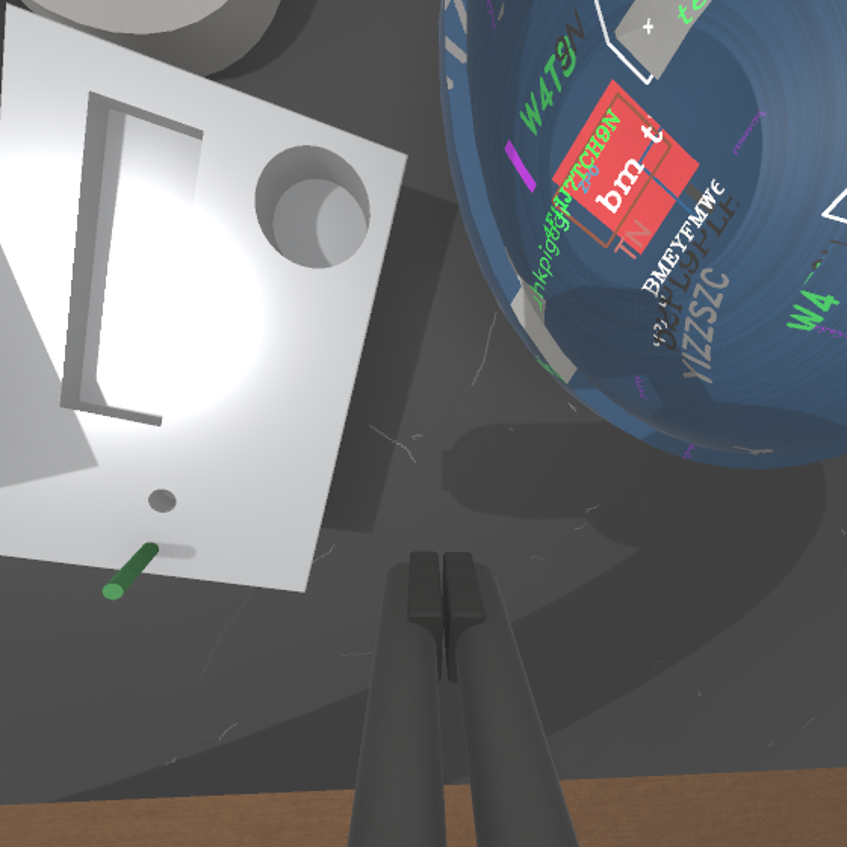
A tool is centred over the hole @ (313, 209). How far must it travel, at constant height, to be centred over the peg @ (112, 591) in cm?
11.7 cm
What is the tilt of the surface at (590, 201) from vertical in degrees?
90°
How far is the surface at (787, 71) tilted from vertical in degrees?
56°
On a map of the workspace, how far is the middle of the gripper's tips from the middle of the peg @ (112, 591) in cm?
8.5 cm
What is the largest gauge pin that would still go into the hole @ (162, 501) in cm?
0.8 cm
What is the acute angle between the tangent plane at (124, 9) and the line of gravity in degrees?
90°
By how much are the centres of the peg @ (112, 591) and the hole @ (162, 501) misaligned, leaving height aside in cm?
1.7 cm
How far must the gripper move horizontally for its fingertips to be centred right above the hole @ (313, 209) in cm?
8.9 cm
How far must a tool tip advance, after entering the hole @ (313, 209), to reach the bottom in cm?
2.7 cm
